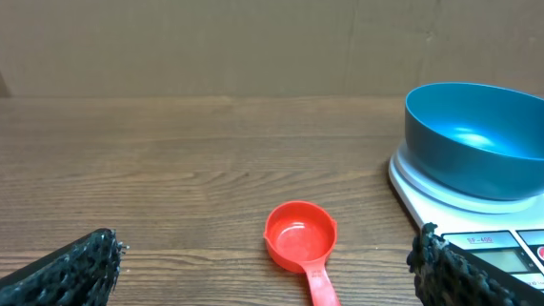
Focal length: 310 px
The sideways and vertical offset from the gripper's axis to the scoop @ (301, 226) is 3 cm to the right and 14 cm down.
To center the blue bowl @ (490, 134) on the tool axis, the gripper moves 27 cm to the right and 9 cm down.
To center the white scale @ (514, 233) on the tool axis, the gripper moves 23 cm to the right and 13 cm down.
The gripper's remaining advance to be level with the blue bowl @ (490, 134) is 27 cm.
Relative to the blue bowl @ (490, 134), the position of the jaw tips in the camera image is lower.
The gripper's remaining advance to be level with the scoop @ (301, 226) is 17 cm.
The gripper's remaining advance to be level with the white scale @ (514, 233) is 15 cm.
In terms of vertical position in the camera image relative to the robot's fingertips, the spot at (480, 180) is further up.
